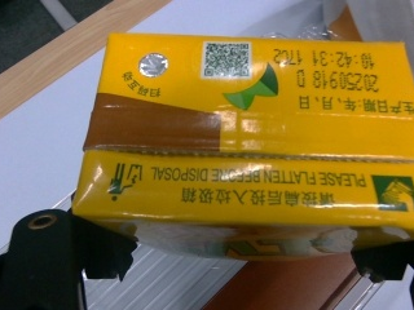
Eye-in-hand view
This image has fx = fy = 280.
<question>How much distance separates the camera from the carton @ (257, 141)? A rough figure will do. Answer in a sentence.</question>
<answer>The carton @ (257, 141) has a depth from the camera of 7 centimeters.</answer>
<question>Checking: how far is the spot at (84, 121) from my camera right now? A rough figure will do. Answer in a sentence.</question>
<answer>Judging by eye, the spot at (84, 121) is 30 centimeters from the camera.</answer>
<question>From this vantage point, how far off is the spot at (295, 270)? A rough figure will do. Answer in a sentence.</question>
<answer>Seen from the camera, the spot at (295, 270) lies at a depth of 16 centimeters.</answer>
